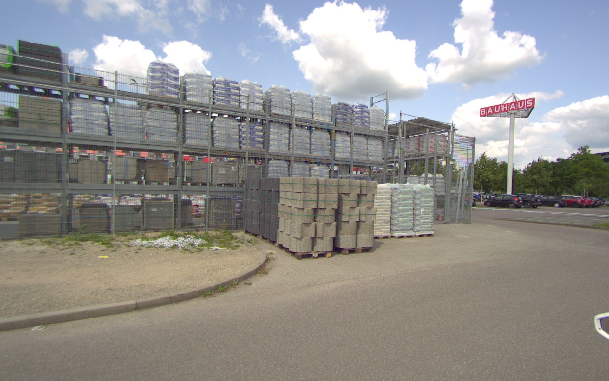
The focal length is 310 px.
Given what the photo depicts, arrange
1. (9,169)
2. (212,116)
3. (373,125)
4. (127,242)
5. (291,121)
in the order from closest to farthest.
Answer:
(127,242), (9,169), (212,116), (291,121), (373,125)

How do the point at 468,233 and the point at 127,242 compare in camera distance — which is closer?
the point at 127,242

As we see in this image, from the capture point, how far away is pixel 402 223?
32.1 ft

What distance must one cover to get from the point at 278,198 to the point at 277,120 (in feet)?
15.6

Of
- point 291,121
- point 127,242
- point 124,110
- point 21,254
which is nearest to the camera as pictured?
point 21,254

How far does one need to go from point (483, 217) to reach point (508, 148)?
6422 centimetres

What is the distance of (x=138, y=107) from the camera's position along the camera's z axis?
8.28 metres

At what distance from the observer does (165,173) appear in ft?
31.1

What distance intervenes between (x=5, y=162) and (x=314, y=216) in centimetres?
739

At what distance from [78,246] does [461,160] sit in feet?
50.8

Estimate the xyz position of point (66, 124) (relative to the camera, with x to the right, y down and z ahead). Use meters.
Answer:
(-6.75, -1.83, 8.76)

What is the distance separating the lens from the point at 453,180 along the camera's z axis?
14.9 m

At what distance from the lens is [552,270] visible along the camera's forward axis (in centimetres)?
605

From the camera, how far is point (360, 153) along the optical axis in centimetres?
1294

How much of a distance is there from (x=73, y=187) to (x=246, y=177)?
14.6 feet

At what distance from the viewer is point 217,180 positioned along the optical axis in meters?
9.95

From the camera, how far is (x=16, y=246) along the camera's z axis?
6.10 meters

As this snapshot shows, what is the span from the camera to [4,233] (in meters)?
8.00

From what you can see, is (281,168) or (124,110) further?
(281,168)

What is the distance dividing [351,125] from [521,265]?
23.5 ft

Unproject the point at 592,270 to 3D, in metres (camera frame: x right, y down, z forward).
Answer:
(5.63, 1.46, 6.16)

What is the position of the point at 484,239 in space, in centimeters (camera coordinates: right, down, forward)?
(535, 136, 941)

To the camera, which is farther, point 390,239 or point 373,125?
point 373,125
